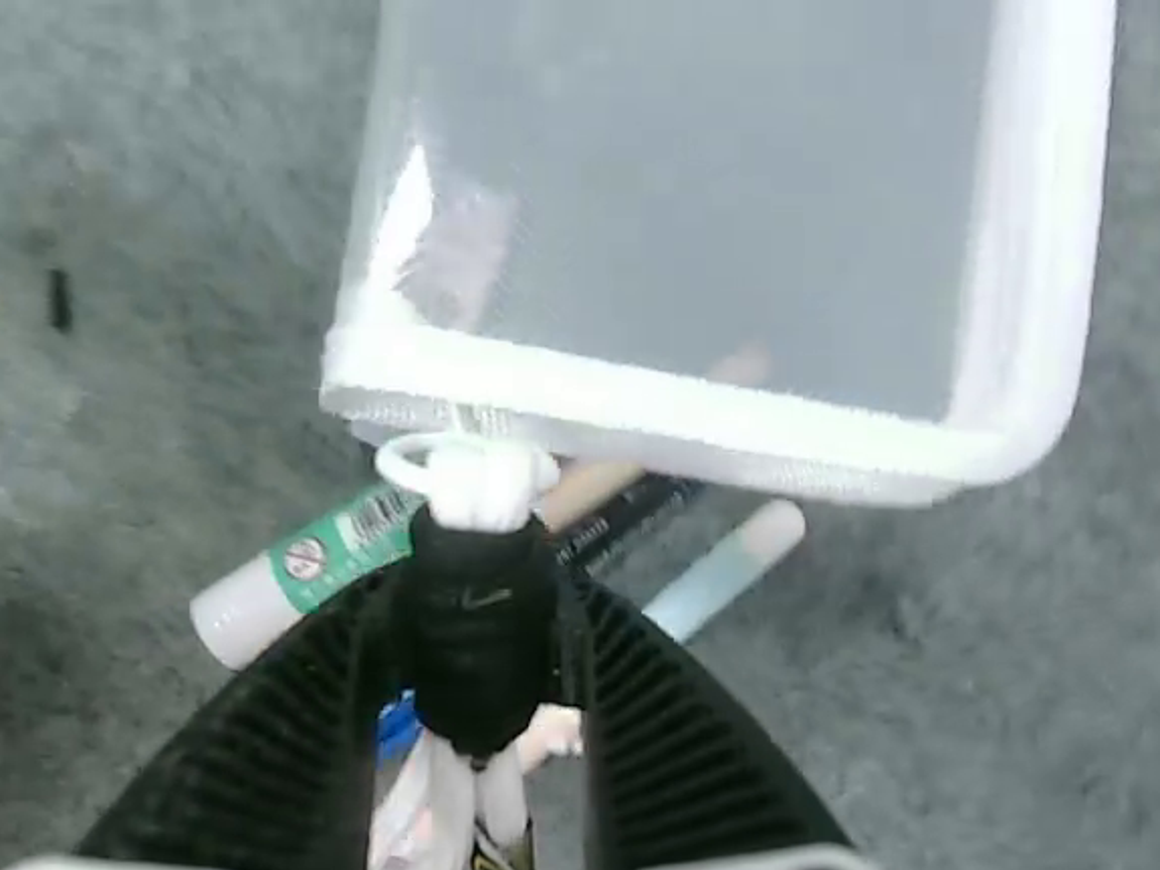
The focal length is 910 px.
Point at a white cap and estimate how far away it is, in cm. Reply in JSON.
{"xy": [243, 614], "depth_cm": 19.7}
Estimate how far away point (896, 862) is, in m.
0.230
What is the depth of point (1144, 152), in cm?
20.5
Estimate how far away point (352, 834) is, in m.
0.090
